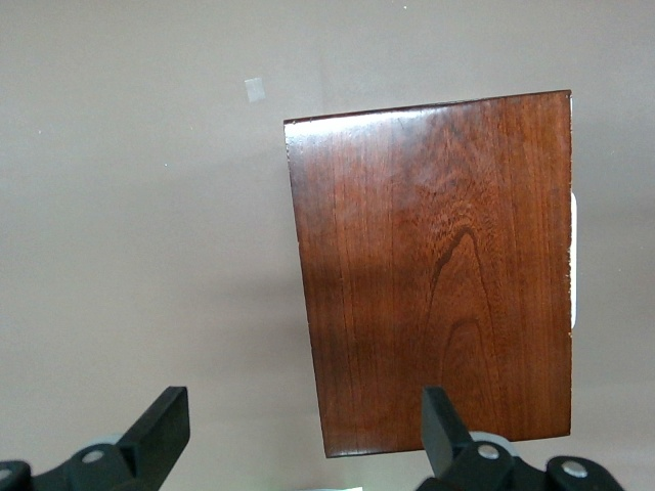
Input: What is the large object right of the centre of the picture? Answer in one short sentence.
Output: It is a glossy reddish-brown rectangular object with a wood grain, like a wooden board or box.
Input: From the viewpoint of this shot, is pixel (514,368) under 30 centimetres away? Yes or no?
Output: no
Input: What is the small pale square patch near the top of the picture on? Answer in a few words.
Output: On the plain greyish-beige surface
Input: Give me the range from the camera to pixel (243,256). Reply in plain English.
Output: Somewhere near 58.8 centimetres.
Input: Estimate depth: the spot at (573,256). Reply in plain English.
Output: The camera is 37.2 centimetres from the spot at (573,256).
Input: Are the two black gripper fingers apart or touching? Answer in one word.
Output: Apart
